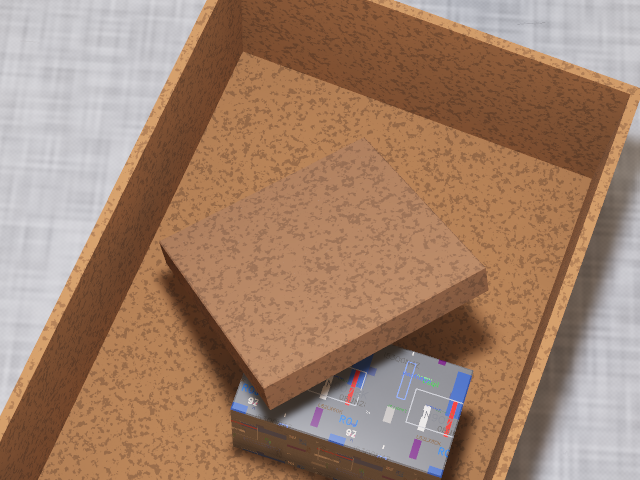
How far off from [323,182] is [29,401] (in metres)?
0.216

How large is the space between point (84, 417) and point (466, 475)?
0.234m

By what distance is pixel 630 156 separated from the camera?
3.370ft

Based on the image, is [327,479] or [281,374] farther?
[327,479]

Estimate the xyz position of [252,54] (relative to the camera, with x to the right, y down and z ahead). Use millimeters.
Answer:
(-45, -125, 1044)

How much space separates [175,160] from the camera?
0.970 m

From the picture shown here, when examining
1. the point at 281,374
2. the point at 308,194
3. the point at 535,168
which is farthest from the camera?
the point at 535,168

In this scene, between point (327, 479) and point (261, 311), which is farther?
point (327, 479)

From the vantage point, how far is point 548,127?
0.979 meters

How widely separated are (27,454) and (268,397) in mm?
153

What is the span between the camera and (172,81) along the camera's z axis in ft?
2.960

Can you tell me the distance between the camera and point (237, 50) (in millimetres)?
1027

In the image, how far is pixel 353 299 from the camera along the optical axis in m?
0.855

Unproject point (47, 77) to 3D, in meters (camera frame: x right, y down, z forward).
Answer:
(-0.182, -0.109, 1.036)

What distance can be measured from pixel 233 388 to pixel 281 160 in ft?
0.519

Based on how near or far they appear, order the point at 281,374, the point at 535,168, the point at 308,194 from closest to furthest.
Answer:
the point at 281,374 → the point at 308,194 → the point at 535,168

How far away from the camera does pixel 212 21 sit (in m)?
0.931

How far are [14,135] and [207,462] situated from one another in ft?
0.841

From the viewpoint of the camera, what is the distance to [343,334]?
2.753 feet

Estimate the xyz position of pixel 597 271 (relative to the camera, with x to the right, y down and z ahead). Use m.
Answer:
(0.178, 0.020, 0.994)

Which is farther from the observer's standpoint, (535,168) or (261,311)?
(535,168)

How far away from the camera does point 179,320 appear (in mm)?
969
